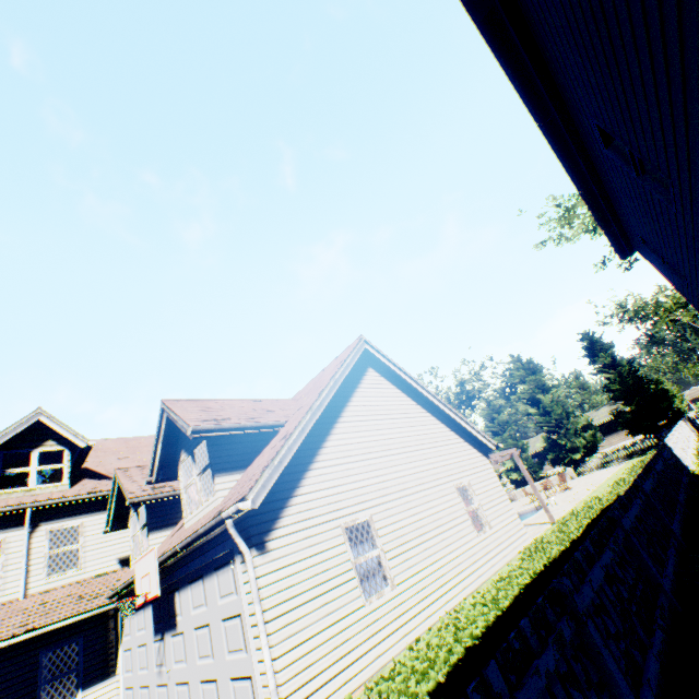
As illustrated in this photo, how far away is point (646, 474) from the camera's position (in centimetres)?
802

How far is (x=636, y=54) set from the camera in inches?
115

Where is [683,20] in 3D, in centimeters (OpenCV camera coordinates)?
(211, -208, 221)

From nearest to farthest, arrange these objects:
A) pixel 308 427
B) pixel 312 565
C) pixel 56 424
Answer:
pixel 312 565
pixel 308 427
pixel 56 424

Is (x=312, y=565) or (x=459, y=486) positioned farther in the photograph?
(x=459, y=486)

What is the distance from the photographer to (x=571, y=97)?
5117 millimetres

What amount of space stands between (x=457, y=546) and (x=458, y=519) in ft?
2.79

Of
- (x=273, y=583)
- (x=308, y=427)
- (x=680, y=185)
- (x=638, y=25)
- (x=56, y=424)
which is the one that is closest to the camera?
(x=638, y=25)

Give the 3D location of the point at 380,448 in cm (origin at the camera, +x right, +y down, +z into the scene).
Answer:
(89, 283, 1002)

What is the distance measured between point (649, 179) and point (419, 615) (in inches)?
363

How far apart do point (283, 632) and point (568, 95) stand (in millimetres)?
9567

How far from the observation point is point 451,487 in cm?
1109

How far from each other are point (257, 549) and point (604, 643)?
523 centimetres

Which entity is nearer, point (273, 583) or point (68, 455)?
point (273, 583)

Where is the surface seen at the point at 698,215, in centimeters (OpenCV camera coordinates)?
(444, -170, 445)

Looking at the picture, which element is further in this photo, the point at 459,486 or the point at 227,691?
the point at 459,486

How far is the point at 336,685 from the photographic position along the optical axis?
19.4 ft

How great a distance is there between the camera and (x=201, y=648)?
24.4ft

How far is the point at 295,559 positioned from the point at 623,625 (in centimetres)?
507

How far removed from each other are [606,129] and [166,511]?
14.4 metres

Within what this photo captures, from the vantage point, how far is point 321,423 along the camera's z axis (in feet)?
29.9

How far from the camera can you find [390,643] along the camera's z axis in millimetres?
6914

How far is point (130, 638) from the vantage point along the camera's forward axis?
10.7m
